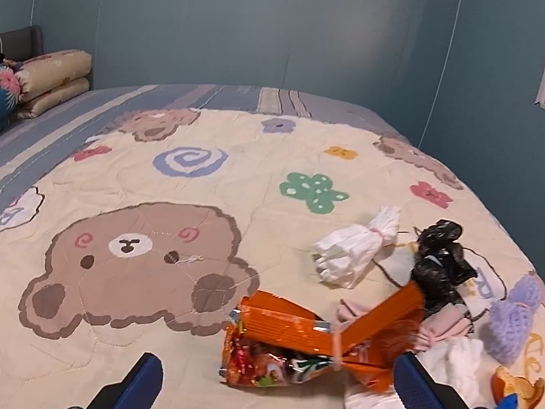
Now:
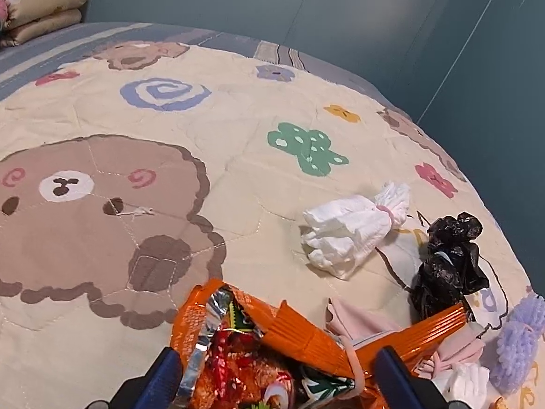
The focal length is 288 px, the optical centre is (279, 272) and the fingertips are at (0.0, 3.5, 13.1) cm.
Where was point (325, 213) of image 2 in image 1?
[329, 242]
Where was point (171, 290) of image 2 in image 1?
[224, 309]
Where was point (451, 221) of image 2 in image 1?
[433, 229]
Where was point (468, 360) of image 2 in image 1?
[460, 335]
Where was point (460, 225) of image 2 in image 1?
[440, 231]
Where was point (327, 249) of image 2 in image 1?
[332, 267]
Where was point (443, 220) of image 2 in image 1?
[427, 230]
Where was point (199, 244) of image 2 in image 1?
[240, 276]
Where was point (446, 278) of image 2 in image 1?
[432, 274]
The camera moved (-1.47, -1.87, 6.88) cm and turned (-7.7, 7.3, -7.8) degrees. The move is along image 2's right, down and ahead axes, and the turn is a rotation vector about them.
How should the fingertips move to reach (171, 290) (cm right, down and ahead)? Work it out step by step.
Same point in image 1: (224, 309)
Lens distortion: small
Corrected for the turn = (224, 309) rotated by (7.7, -7.3, 7.8) degrees = (183, 260)
Shift in y = 260 - 290 = -30 px
Pixels from centre = 260 - 272 = -12 px
Depth = (focal length * move down - pixels from centre * move ahead) / shift = (288 * (-1.87) - (-12) * 6.88) / (-30) = (-538.56 - (-82.56)) / (-30) = -456 / (-30) = 15.2 cm
Right of the camera: about -5.9 cm
Down from the camera: about 1.0 cm
Offset = (right, down, depth) - fingertips = (-5.9, 1.0, 15.2) - (0.0, 3.5, 13.1) = (-5.9, -2.5, 2.1) cm
Would closing now pinch that exact spot? no
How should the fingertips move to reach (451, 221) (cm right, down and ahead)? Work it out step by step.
Same point in image 1: (433, 229)
Lens distortion: too large to triangulate
Depth by eye: about 21.6 cm
Right of the camera: about 15.0 cm
Down from the camera: about -4.5 cm
Offset = (right, down, depth) - fingertips = (15.0, -4.5, 21.6) - (0.0, 3.5, 13.1) = (15.0, -8.0, 8.5) cm
Would closing now pinch that exact spot? no
